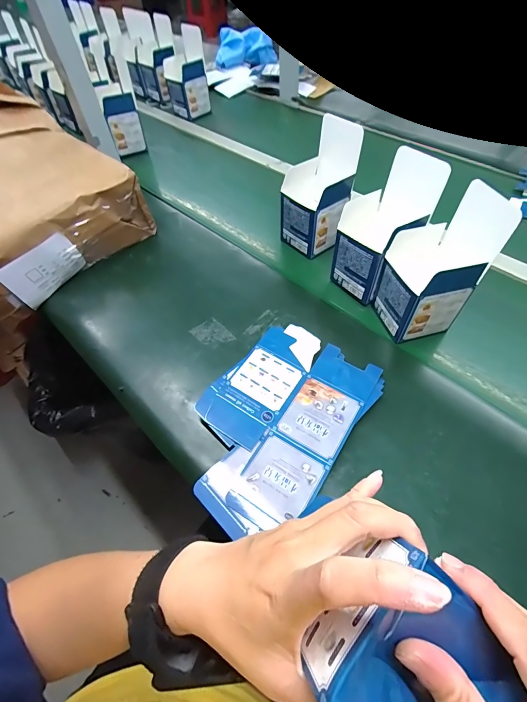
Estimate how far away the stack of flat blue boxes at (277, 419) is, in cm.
41.7
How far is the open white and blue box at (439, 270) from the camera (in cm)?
44.5
